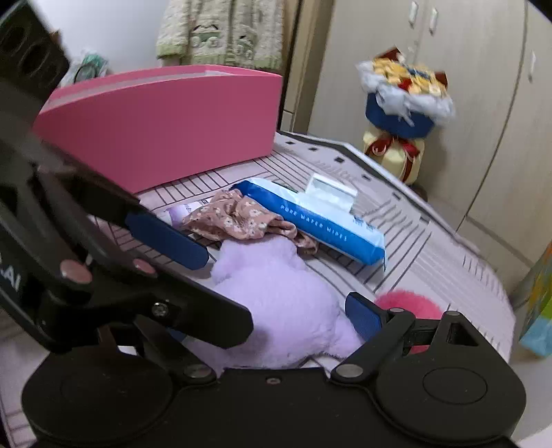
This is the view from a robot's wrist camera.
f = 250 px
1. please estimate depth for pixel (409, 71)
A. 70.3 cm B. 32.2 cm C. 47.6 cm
C
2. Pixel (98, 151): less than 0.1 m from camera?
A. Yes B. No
B
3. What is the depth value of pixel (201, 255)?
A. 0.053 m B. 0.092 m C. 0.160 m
C
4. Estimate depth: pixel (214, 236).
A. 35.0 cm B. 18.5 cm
B
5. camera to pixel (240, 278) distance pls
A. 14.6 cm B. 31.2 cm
A
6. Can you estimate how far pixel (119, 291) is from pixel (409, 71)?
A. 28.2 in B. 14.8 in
A
